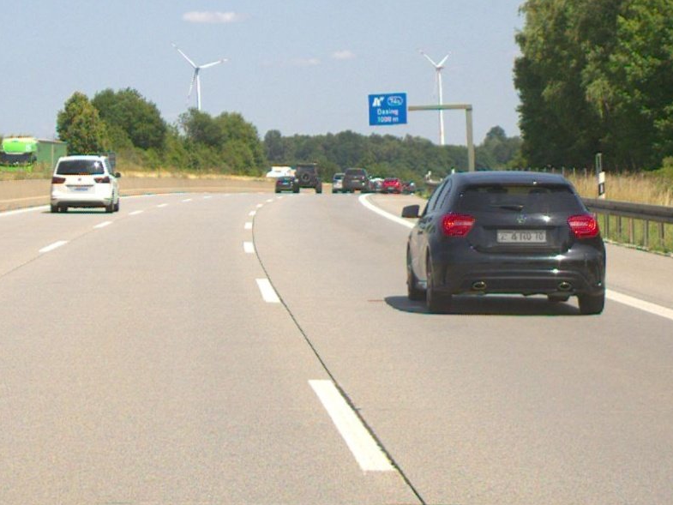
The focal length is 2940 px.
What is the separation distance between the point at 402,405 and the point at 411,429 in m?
1.86

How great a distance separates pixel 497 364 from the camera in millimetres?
21910

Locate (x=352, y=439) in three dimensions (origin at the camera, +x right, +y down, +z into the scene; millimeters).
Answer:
(86, 1007, 15973)

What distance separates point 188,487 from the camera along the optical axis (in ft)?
44.9

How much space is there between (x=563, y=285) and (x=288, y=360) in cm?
601

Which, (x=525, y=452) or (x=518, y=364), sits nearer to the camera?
(x=525, y=452)

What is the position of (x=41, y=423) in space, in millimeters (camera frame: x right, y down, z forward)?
(-1691, 975, 16827)

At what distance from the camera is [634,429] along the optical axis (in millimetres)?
16858

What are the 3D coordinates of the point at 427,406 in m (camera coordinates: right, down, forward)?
(0.56, 0.94, 18.17)

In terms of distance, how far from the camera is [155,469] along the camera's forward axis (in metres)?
14.4

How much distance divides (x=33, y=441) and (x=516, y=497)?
333cm

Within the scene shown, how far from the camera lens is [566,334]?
84.3 feet

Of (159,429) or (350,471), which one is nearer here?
(350,471)

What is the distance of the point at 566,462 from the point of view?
1500 centimetres

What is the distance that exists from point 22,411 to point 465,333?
28.6ft

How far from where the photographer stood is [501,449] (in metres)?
15.6

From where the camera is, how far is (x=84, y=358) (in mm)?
22248

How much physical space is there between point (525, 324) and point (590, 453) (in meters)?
11.7

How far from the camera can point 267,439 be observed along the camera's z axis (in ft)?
52.3

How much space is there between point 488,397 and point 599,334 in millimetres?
7117

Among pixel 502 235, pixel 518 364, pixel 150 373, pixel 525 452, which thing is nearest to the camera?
pixel 525 452

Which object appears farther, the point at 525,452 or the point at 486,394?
the point at 486,394

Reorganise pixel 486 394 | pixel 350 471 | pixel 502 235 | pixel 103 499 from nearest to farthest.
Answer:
pixel 103 499, pixel 350 471, pixel 486 394, pixel 502 235
